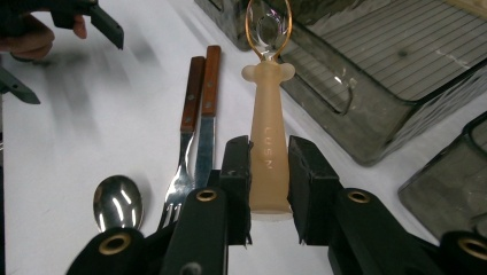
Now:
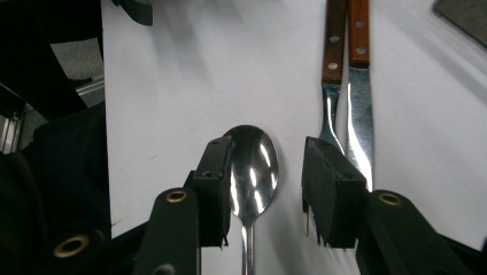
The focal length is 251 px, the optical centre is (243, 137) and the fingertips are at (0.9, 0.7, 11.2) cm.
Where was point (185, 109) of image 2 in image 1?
[77, 166]
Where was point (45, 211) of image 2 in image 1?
out of view
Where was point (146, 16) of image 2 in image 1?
[32, 98]
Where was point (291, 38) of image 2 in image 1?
[164, 96]
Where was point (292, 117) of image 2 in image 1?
[160, 161]
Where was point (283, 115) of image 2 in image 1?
[153, 160]
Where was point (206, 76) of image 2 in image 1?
[96, 134]
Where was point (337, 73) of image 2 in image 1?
[189, 125]
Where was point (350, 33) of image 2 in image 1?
[204, 91]
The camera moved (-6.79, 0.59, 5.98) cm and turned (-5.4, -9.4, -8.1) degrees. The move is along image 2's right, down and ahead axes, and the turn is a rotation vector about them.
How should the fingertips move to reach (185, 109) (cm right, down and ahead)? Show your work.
In image 1: (77, 166)
Lens distortion: small
With the camera's turn undone = (77, 166) rotated by (5.4, 9.4, 8.1) degrees = (130, 122)
Shift in x = 130 − 185 = -55 px
Pixels from centre = 130 − 243 = -113 px
Depth = (focal length × move right − pixels from centre × move ahead) ÷ shift = (251 × (-6.79) − (-113) × 5.98) ÷ (-55) = (-1704.29 − (-675.74)) ÷ (-55) = -1028.55 ÷ (-55) = 18.7 cm
Right of the camera = (x − centre x) × depth ÷ focal length = (185 − 243) × 18.7 ÷ 251 = -4.3 cm
Down from the camera = (y − centre y) × depth ÷ focal length = (109 − 137) × 18.7 ÷ 251 = -2.1 cm
Offset = (right, down, depth) − fingertips = (-4.3, -2.1, 18.7) − (0.9, 0.7, 11.2) = (-5.2, -2.8, 7.5) cm
Between the fingers? no
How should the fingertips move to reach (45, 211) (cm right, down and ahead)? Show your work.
In image 1: out of view, so can't triangulate
Depth by eye ≈ 23.3 cm
Right of the camera ≈ -18.6 cm
Down from the camera ≈ 7.0 cm
Offset = (right, down, depth) − fingertips = (-18.6, 7.0, 23.3) − (0.9, 0.7, 11.2) = (-19.5, 6.3, 12.1) cm
Between the fingers? no
